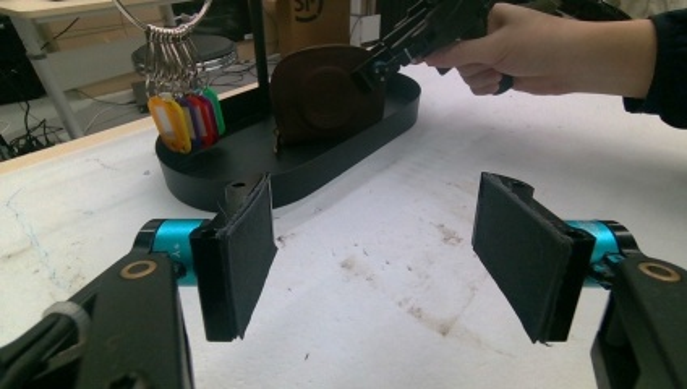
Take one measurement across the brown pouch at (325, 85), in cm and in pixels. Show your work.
True size ≈ 8.7 cm
Edges: (320, 46), (333, 139)
Apparent size = sqrt((333 - 320)^2 + (139 - 46)^2) = 94 px
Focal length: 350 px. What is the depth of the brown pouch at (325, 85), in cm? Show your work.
Distance from the camera = focal length * true size / apparent size = 350 * 8.7 / 94 = 32.4 cm
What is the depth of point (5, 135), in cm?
166.0
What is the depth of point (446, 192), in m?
0.29
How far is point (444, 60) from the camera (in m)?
0.31
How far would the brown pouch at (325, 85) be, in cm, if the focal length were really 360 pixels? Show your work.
Distance from the camera = focal length * true size / apparent size = 360 * 8.7 / 94 = 33.3 cm
